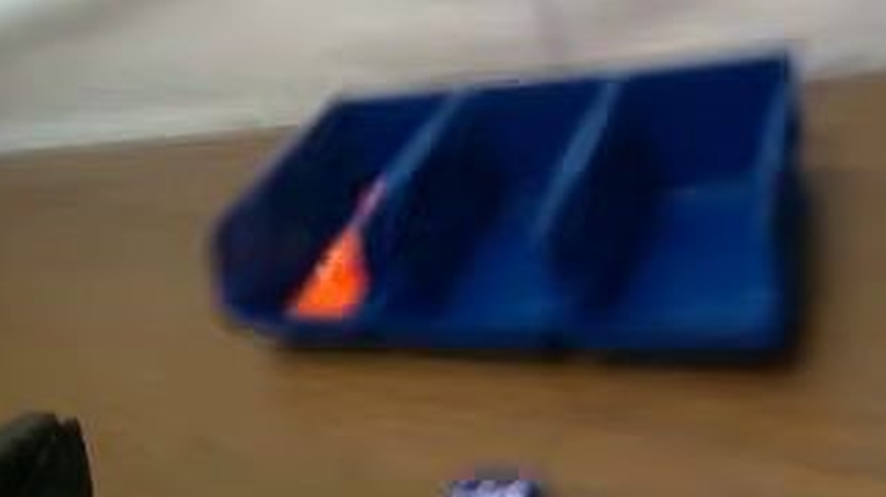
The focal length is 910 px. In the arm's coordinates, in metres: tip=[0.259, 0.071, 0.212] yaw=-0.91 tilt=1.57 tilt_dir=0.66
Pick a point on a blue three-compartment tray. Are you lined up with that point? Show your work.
Blue three-compartment tray: at (578, 219)
Spot straight below the gripper: below the picture
Error right in the picture ~ -0.022 m
Error up in the picture ~ 0.280 m
Picture right, in the arm's axes = (cos(yaw), sin(yaw)) = (cos(-0.91), sin(-0.91)) = (0.614, -0.790)
Picture up, in the arm's axes = (-sin(yaw), cos(yaw)) = (0.790, 0.614)
Move = error right * picture right + error up * picture up = -0.022 * (0.614, -0.790) + 0.280 * (0.790, 0.614) = (0.208, 0.189) m
New position = tip + move = (0.259, 0.071) + (0.208, 0.189) = (0.467, 0.260) m
Length of the move = sqrt(0.208**2 + 0.189**2) = 0.281 m
Lined up (within 0.02 m)? 0.281 >= 0.02, so no
